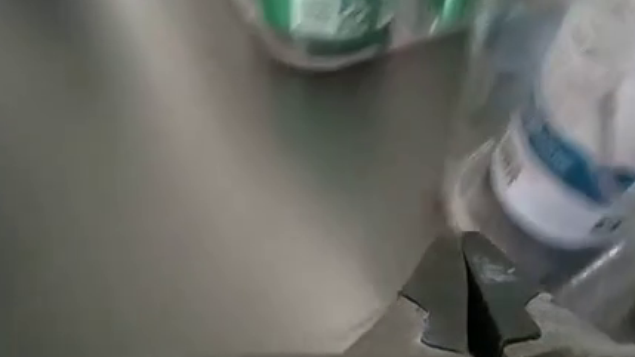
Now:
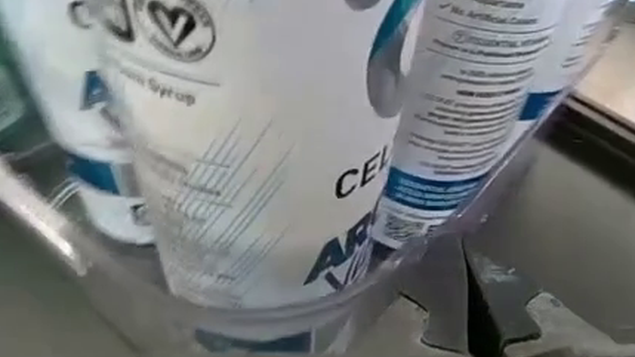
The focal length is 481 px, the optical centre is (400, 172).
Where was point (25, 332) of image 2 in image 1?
[407, 243]
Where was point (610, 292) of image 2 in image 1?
out of view
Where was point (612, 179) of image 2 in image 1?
out of view
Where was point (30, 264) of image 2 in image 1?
[398, 178]
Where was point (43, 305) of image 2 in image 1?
[416, 221]
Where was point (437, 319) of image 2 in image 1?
on the gripper
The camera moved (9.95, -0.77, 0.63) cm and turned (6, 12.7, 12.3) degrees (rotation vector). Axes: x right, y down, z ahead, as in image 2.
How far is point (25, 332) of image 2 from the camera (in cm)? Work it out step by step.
In image 1: (407, 243)
Lens distortion: small
With the camera's turn undone = (407, 243) rotated by (-6, -12.7, -12.3) degrees = (320, 306)
Shift in x = 320 − 25 = 295 px
Pixels from centre = 320 − 400 = -80 px
Depth = (focal length × move right − pixels from centre × move ahead) / shift = (481 × 9.95 − (-80) × 0.63) / 295 = (4785.95 − (-50.4)) / 295 = 4836.35 / 295 = 16.4 cm
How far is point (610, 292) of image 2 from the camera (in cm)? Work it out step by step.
In image 1: out of view, so can't triangulate
Depth by eye ≈ 21.9 cm
